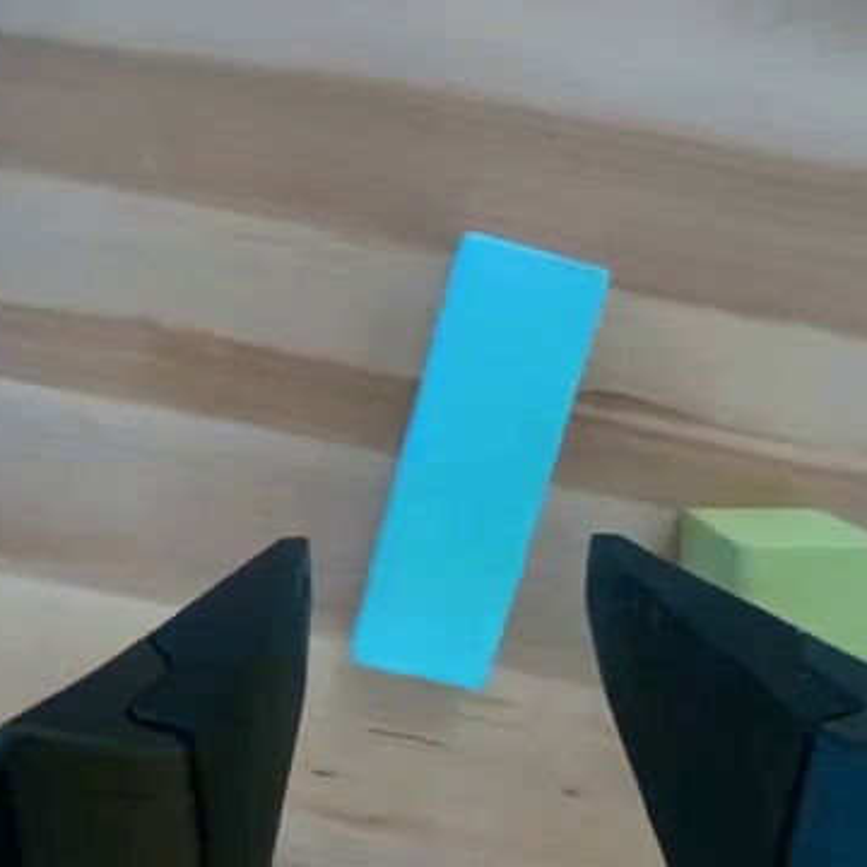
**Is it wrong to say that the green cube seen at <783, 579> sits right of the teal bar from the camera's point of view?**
no

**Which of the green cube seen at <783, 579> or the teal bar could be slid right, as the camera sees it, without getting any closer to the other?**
the green cube

